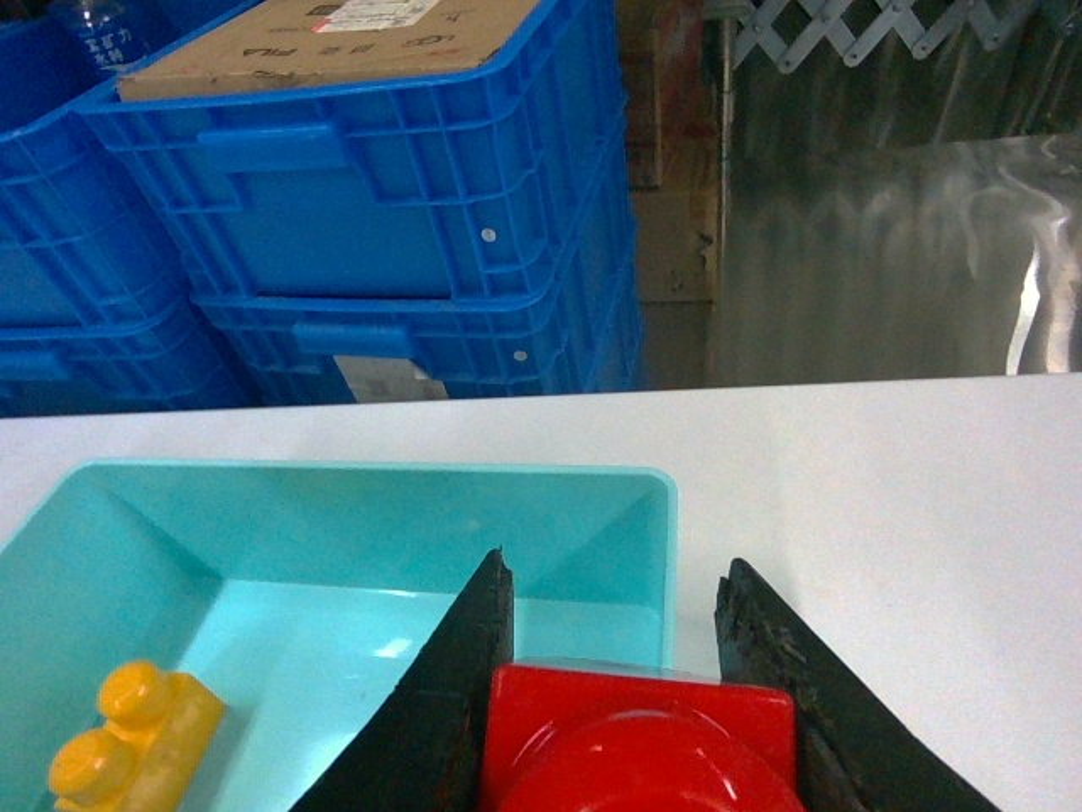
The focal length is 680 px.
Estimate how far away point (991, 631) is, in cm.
32.6
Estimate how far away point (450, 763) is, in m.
0.062
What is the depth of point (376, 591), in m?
0.386
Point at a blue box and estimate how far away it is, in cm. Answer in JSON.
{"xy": [423, 186], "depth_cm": 43.8}
